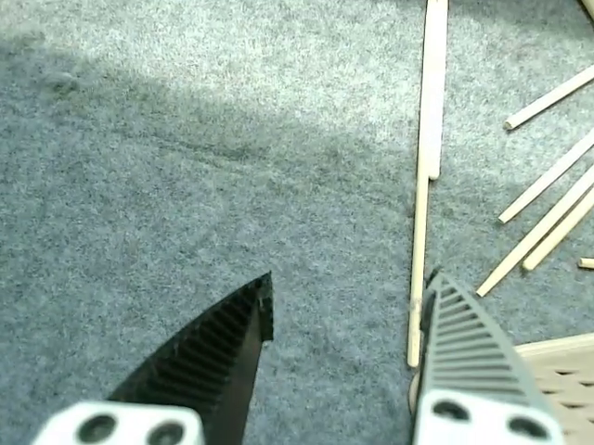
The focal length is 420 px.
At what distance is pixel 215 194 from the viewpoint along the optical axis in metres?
0.218

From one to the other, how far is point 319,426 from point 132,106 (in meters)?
0.191

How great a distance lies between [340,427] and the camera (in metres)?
0.207

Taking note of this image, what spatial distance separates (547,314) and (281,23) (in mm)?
200

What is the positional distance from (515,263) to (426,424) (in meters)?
0.158

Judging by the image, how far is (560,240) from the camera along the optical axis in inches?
8.10

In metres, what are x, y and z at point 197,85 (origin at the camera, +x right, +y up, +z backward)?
(-0.053, 0.072, -0.222)

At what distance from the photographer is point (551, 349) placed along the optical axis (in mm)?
200

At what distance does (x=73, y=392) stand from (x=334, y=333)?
0.447 ft

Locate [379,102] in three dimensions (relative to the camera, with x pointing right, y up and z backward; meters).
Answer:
(0.042, 0.062, -0.217)

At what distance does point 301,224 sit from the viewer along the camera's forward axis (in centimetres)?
21.4

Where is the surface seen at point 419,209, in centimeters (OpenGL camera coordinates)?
(6.1, 0.6, -20.7)

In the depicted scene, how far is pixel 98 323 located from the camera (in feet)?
0.709

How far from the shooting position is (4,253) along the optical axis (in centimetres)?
22.1

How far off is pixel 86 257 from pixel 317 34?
0.168 m

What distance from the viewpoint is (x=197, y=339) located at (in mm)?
100

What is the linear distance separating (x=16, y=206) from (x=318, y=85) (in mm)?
172

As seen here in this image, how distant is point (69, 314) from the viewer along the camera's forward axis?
217mm
